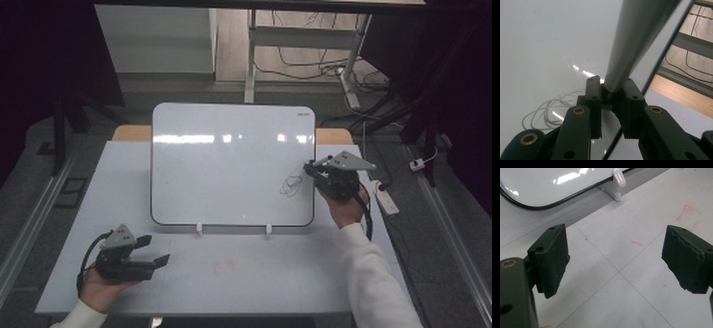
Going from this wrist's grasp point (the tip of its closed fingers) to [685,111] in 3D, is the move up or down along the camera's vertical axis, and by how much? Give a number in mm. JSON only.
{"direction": "down", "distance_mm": 57}

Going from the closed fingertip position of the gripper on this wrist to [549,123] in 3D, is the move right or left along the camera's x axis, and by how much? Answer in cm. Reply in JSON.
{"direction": "left", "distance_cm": 5.2}

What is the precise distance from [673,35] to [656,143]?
0.102 m

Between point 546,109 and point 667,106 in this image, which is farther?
point 667,106

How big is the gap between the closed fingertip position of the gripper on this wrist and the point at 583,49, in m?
0.056

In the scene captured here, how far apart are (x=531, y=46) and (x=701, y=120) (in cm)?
31.9

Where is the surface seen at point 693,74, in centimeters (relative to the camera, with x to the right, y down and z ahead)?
(96.1, -6.3, 167.6)

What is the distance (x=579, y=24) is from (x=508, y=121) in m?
0.123

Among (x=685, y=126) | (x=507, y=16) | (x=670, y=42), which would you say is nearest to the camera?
(x=670, y=42)

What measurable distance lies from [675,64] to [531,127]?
187.8 centimetres

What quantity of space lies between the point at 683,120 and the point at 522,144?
295 mm

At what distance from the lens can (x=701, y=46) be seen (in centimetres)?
145.6

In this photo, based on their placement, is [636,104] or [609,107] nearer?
[636,104]

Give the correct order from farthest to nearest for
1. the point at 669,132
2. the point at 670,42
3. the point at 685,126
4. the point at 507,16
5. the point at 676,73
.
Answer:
the point at 676,73
the point at 685,126
the point at 507,16
the point at 670,42
the point at 669,132

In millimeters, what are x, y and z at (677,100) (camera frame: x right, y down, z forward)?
(166, 48, 354)

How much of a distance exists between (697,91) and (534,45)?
162.8cm

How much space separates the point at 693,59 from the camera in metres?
1.938

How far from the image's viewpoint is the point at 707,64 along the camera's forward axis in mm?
1902

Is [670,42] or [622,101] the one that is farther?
[670,42]

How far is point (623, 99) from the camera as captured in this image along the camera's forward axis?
0.288ft

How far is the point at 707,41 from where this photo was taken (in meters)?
1.418

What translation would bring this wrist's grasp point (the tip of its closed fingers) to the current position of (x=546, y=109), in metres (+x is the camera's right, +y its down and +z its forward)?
(-0.057, 0.021, 0.020)

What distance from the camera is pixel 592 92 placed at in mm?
87

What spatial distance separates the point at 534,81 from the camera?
144 mm

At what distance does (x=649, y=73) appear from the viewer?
0.399 ft

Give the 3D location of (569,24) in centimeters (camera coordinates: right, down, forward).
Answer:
(-4.1, -6.2, 15.7)

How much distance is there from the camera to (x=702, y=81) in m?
1.604
